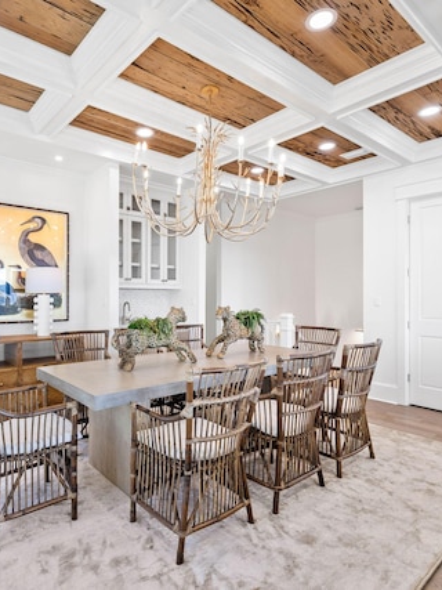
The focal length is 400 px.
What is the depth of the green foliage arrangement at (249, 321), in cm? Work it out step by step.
Opposite edges: (234, 316), (264, 316)
Real size: about 24.5 cm
Size in the image = 264 - 234 = 30 px
Depth = focal length * real size / size in the image = 400 * 24.5 / 30 = 326.7 cm
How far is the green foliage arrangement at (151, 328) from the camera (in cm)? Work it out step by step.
Opposite edges: (128, 324), (173, 328)
Real size: about 30.9 cm
Size in the image = sqrt((173 - 128)^2 + (328 - 324)^2) = 45 px
Depth = focal length * real size / size in the image = 400 * 30.9 / 45 = 274.7 cm
